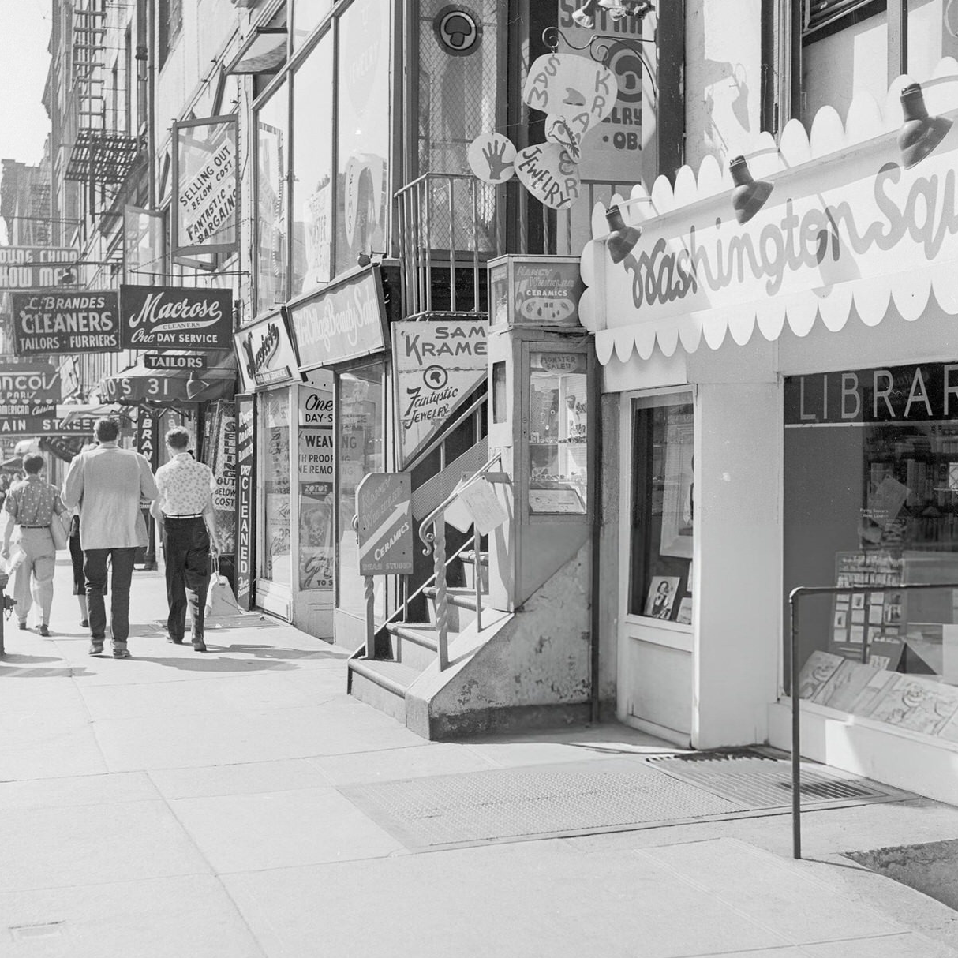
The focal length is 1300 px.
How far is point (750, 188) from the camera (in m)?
5.76
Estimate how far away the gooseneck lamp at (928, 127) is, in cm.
476.2
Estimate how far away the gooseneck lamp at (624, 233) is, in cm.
703.1
